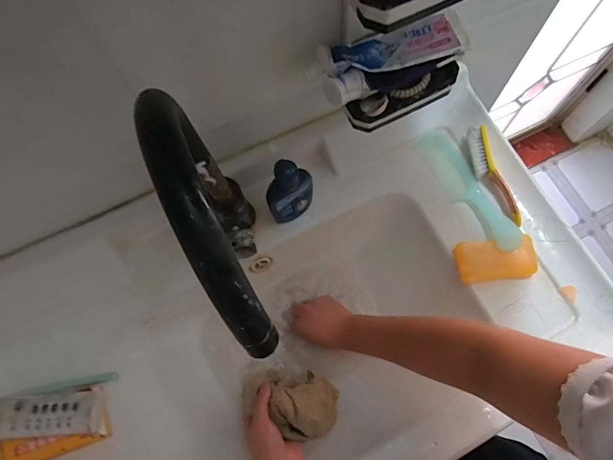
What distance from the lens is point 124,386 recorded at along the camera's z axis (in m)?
0.471

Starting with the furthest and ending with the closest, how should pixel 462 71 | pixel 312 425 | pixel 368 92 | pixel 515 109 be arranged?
pixel 515 109, pixel 462 71, pixel 312 425, pixel 368 92

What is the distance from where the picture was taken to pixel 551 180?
4.928ft

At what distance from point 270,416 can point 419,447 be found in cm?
18.5

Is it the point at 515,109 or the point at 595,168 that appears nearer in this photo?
the point at 515,109

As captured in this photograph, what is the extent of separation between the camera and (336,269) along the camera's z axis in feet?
1.945

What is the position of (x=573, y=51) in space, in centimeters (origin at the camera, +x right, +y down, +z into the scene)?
(91.2, -60.0, 128.2)

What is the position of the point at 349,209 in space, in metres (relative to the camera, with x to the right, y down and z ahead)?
(0.067, -0.028, 0.575)

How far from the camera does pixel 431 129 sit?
598 mm

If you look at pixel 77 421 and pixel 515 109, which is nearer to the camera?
pixel 77 421

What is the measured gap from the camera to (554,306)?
18.98 inches

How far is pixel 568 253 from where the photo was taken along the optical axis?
1.632 ft

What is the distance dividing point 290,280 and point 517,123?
1.492 meters

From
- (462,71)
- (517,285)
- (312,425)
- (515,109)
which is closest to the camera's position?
(312,425)

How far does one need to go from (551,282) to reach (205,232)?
494 millimetres

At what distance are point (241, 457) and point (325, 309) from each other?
226 mm

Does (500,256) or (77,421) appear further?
(500,256)

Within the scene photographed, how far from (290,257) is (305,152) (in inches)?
6.34

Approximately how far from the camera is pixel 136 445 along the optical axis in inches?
17.36

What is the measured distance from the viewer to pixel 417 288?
54.8 centimetres

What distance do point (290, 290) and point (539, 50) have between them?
102.0 centimetres

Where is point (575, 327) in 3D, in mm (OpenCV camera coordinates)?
(360, 130, 467)

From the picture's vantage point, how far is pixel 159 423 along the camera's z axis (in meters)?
0.461
